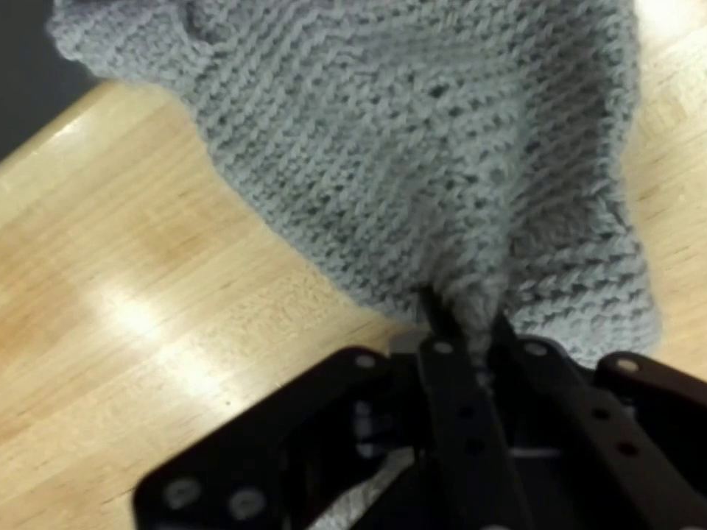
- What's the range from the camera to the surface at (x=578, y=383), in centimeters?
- 10.8 cm.
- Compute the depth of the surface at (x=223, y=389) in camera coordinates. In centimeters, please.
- 24.0 cm.
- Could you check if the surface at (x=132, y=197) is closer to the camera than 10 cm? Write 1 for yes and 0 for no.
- 0
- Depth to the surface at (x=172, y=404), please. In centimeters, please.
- 24.6 cm.
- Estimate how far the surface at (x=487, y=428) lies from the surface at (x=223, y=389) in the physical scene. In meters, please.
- 0.171 m.
